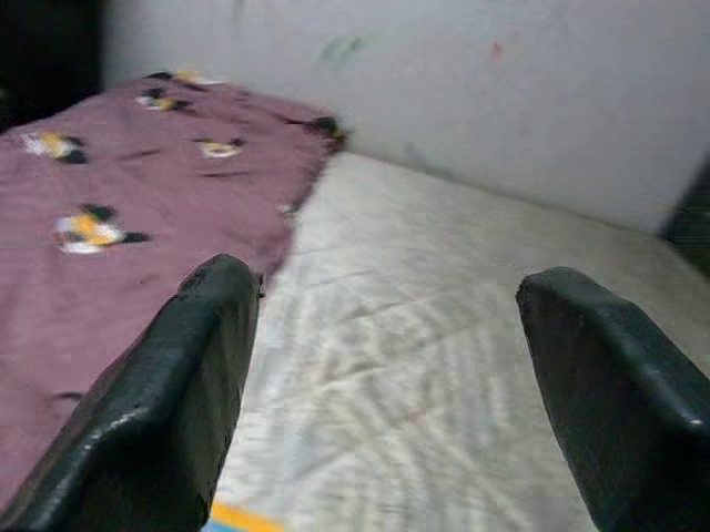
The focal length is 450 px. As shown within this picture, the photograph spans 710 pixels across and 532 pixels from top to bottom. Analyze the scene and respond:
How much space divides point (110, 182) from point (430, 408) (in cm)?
69.8

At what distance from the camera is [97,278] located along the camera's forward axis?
617mm

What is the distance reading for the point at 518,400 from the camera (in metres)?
0.649

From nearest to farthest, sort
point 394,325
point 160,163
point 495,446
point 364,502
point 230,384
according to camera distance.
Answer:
point 230,384 < point 364,502 < point 495,446 < point 394,325 < point 160,163

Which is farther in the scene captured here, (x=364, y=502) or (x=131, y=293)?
(x=131, y=293)

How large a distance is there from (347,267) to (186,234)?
0.283 meters

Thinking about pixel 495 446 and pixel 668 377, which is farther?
pixel 495 446

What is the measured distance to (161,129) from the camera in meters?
1.085

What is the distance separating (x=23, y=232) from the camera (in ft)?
2.165

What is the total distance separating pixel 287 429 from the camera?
0.513 metres

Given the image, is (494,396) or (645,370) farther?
(494,396)

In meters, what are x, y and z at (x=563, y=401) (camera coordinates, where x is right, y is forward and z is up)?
(0.038, 0.084, -0.026)

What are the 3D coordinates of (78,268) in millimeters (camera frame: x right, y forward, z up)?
(-382, 626, -11)

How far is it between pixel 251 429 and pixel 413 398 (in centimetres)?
21.6

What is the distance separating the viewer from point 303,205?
1.009 m

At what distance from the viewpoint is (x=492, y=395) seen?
0.644 meters

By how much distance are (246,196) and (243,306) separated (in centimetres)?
85.9

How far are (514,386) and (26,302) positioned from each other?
657 mm

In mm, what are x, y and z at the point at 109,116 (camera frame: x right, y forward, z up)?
(-580, 1068, 339)

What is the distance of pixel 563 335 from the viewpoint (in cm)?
8.4

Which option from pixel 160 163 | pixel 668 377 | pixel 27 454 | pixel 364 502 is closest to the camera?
pixel 668 377

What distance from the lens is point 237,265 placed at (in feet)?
0.307
